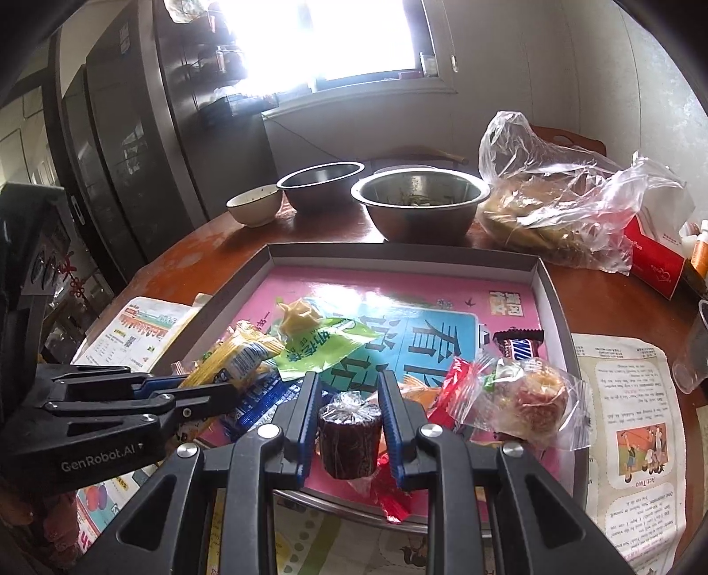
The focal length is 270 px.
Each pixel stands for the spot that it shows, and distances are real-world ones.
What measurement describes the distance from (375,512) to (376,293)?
0.185 metres

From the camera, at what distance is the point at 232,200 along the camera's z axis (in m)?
0.474

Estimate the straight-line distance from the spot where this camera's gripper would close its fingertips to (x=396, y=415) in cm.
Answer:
4.5

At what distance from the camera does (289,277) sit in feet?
0.969

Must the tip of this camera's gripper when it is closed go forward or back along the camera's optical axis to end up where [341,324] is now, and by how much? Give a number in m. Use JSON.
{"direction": "forward", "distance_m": 0.071}

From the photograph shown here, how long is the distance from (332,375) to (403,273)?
13.1 cm

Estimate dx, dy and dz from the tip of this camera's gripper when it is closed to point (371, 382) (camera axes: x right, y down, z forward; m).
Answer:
(0.013, 0.014, 0.052)

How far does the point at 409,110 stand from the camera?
929mm

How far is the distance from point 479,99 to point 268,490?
133.4cm

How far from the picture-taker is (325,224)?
0.423 m

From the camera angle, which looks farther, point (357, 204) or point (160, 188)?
point (160, 188)

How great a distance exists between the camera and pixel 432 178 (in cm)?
35.1

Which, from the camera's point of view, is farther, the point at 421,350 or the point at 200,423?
the point at 421,350

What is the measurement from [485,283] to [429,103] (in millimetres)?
1097

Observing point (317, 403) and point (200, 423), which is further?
point (200, 423)

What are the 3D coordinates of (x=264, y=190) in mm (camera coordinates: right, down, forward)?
(-180, -247, 507)

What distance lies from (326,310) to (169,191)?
33.72 inches

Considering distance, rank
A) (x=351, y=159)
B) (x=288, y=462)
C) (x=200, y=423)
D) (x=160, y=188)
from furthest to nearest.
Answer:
(x=351, y=159) > (x=160, y=188) > (x=200, y=423) > (x=288, y=462)

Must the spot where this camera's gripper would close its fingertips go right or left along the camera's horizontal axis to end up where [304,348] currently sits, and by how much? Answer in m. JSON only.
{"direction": "left", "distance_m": 0.035}

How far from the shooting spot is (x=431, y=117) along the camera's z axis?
0.925 meters

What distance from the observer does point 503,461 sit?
60 millimetres

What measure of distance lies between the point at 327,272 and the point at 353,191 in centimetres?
11.4

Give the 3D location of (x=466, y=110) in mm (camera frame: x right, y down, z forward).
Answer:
(493, -854, 860)

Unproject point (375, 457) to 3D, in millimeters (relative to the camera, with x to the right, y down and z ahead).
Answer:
(10, 62, 102)

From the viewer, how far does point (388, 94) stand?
89.9 cm

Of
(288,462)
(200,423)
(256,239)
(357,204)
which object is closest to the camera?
(288,462)

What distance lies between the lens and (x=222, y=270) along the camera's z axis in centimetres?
37.1
